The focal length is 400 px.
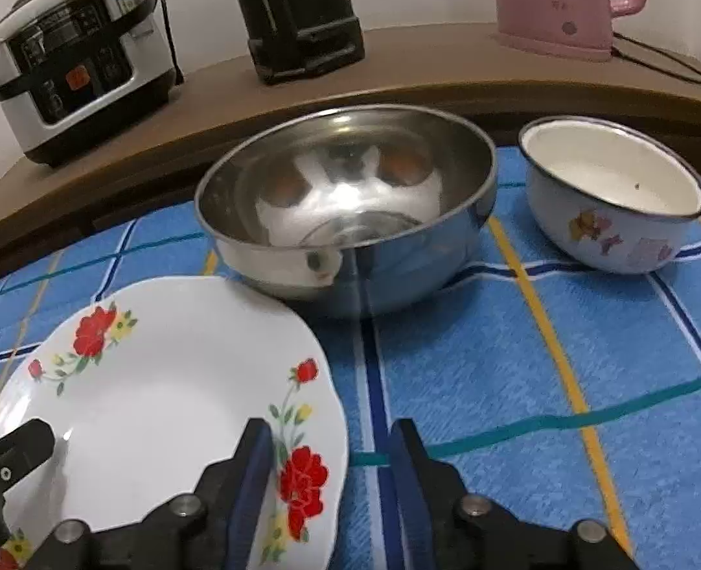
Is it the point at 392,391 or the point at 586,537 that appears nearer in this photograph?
the point at 586,537

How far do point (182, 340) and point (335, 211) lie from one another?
0.095m

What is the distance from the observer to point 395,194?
0.188 metres

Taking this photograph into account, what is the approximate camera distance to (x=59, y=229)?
308mm

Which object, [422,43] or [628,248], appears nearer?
[628,248]

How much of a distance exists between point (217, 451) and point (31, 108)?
397 mm

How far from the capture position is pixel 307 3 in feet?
0.945

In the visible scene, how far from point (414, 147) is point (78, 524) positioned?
7.68 inches

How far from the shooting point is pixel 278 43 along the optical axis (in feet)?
0.990

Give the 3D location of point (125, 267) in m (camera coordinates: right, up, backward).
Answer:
(-0.149, 0.015, -0.234)

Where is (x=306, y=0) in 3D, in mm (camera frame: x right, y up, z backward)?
(-34, 255, -286)

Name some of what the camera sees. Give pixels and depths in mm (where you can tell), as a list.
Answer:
- small enamel bowl [611, 198]
- steel bowl [346, 211]: 195 mm

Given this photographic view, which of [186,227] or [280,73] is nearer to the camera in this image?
[186,227]

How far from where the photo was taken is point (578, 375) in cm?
13.4

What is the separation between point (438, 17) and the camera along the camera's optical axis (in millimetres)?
549

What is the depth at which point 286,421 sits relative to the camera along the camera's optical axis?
12.0cm

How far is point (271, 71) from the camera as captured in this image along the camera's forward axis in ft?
1.074
